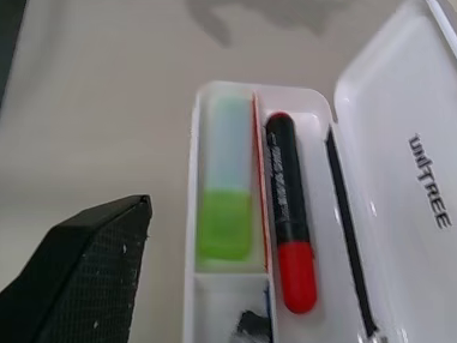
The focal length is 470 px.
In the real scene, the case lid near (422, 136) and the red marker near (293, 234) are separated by 8 cm, point to point.
